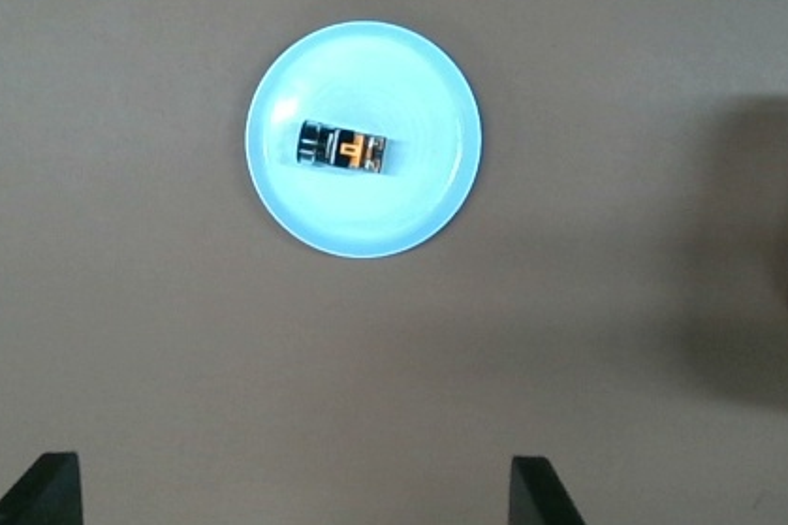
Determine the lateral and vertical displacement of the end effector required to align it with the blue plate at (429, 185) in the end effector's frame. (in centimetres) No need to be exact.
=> right by 8 cm, up by 5 cm
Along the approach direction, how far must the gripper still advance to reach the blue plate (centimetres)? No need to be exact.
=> approx. 43 cm
